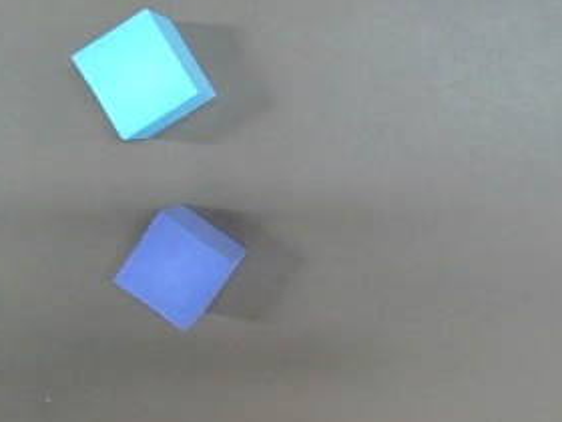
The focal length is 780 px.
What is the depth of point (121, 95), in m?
0.498
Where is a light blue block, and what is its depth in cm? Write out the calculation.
Position in the image: (139, 69)
Edges: (114, 28), (172, 121)
Span in pixels = √((172 − 114)² + (121 − 28)²) = 110 px
True span ≈ 6.7 cm
Distance from the camera = focal length × true span / span in pixels = 780 × 6.7 / 110 = 47.5 cm
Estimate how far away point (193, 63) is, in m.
0.536
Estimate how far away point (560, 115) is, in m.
0.552
